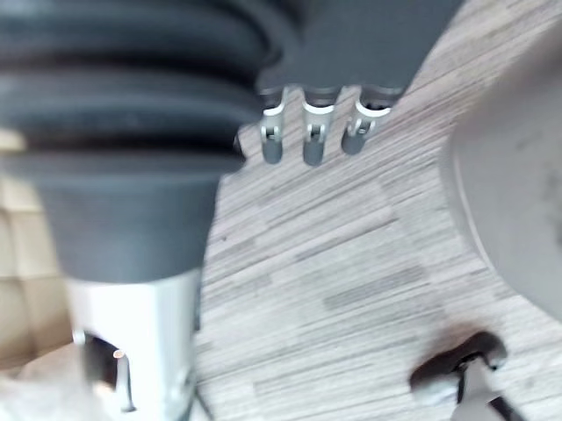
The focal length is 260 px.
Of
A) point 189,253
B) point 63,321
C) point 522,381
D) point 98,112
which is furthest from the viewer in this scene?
point 63,321

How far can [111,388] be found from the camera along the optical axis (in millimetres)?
106

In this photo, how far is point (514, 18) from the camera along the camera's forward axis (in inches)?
19.07

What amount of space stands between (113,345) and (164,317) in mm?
24

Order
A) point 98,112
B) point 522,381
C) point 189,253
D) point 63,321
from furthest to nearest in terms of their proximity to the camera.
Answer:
point 63,321 → point 522,381 → point 189,253 → point 98,112

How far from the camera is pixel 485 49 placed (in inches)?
19.64

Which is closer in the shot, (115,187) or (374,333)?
(115,187)

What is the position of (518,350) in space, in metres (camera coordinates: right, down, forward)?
(0.423, 0.225, 0.449)

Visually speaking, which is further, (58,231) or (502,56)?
(502,56)

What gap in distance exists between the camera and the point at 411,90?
0.540 metres

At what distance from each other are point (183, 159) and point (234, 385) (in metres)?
0.690

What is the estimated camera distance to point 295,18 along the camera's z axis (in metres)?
0.061

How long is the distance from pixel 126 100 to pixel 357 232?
0.541 metres

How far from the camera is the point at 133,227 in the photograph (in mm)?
83

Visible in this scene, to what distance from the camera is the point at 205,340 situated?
66.3 centimetres

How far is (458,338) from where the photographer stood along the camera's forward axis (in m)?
0.482

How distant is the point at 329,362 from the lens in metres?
0.555

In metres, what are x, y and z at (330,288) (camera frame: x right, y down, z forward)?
(0.122, 0.145, 0.567)

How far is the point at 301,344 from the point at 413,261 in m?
0.291

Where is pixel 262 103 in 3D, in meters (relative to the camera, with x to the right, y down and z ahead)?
(-0.003, -0.030, 0.068)

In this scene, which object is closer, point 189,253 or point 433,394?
point 189,253

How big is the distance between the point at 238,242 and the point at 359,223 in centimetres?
28.9
